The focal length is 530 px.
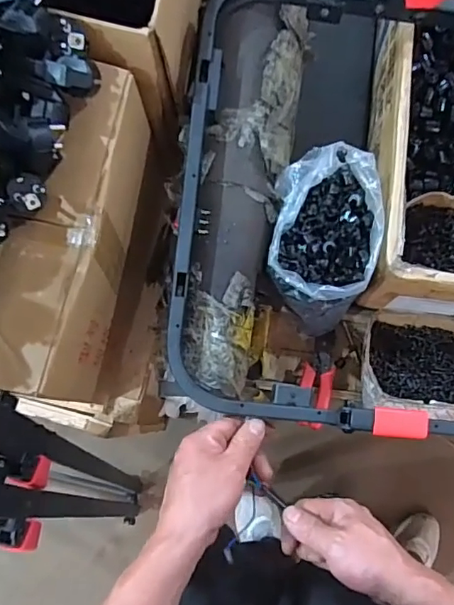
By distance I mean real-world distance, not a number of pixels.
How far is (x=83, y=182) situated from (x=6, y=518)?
33.8 centimetres

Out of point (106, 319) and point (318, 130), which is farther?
point (318, 130)

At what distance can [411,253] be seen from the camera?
735 millimetres

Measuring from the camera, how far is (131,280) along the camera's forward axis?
0.77 m

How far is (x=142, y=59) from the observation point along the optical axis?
1.865ft

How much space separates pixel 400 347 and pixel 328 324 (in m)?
0.12

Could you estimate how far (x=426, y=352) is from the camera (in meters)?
0.74

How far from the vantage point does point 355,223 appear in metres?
0.61

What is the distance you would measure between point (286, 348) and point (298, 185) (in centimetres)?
27.3

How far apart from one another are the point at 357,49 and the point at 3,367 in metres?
0.71

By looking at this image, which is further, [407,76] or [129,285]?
[129,285]

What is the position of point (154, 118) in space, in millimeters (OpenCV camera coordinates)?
(-80, -210, 649)

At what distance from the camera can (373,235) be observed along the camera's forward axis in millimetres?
606

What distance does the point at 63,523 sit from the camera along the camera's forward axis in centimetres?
135.6

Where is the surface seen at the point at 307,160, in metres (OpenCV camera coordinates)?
(0.097, -0.163, 0.631)

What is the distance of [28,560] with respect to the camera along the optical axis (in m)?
1.38

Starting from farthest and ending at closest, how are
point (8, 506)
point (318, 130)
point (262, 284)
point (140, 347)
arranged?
point (318, 130)
point (140, 347)
point (262, 284)
point (8, 506)

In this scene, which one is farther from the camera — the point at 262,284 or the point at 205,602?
the point at 262,284

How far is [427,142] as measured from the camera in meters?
0.76

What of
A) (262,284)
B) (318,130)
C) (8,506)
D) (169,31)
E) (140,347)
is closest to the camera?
(8,506)

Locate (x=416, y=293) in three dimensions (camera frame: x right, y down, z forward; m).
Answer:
(0.231, -0.009, 0.619)

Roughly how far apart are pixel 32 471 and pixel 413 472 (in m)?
1.08

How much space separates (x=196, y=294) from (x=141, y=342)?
0.686 ft
